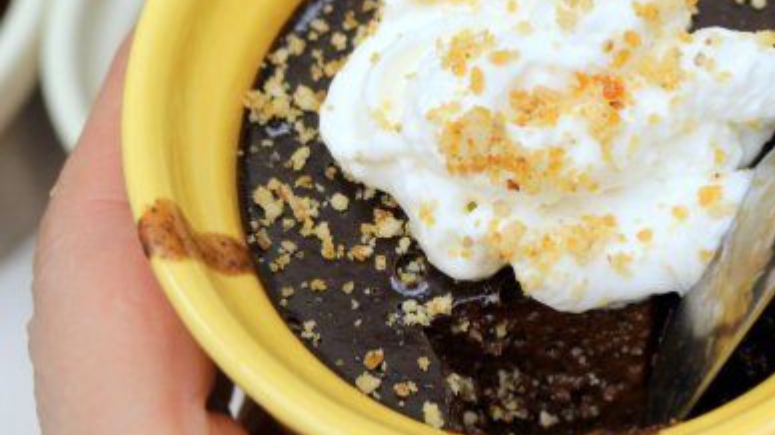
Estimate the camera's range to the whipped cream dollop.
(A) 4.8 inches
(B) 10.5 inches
(B)
